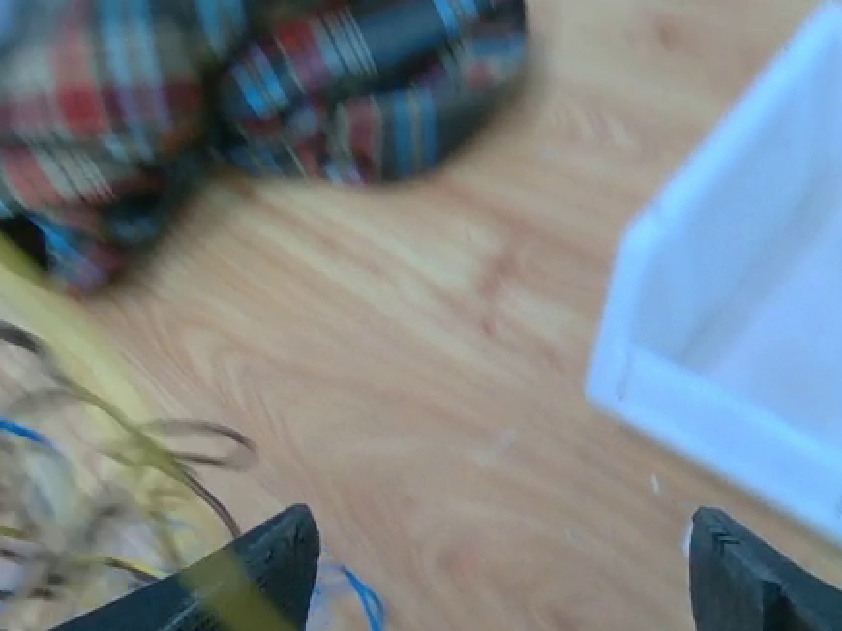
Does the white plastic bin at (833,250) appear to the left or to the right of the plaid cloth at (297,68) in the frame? right
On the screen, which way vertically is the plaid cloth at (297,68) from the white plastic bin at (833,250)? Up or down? up
